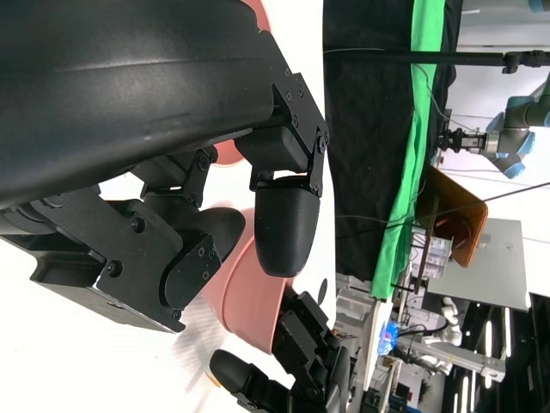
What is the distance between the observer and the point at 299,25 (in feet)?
1.368

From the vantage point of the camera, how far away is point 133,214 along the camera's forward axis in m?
0.085

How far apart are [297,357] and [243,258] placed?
8.3cm

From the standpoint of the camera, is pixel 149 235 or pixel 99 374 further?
pixel 99 374

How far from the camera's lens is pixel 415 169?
93.2 cm

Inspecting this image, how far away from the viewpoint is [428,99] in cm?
83.5

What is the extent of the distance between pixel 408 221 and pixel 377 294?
0.914 feet

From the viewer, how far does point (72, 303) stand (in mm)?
199

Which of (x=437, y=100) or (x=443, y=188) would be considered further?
(x=443, y=188)

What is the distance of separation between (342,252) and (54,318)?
0.989 m

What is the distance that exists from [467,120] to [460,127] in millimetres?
787

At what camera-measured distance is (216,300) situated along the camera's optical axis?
0.879ft

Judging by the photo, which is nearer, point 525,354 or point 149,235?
point 149,235

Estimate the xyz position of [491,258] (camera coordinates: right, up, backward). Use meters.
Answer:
(0.935, -0.230, -1.494)

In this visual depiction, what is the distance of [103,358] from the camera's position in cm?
22.7

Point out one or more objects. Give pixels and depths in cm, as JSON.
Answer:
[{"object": "green curtain", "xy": [412, 172], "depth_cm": 90.9}]

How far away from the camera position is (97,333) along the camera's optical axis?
0.219 m

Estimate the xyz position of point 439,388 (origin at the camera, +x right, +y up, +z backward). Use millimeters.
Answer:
(1968, -2239, -4152)
